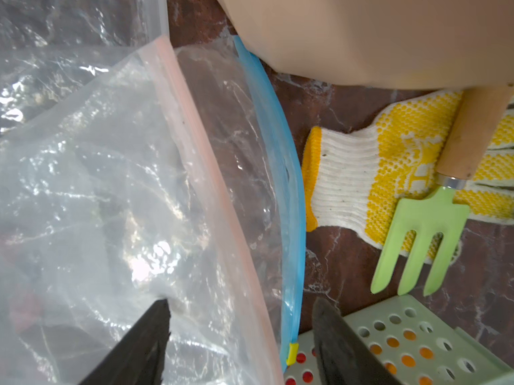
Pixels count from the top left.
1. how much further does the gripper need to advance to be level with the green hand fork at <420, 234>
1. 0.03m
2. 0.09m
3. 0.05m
2
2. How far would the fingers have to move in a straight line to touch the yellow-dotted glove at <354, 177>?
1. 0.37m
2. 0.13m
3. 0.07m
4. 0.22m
2
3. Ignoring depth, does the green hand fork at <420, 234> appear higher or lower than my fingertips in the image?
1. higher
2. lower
1
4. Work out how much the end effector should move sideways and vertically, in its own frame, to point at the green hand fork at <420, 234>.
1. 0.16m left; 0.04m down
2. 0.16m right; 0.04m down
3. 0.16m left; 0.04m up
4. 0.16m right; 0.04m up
2
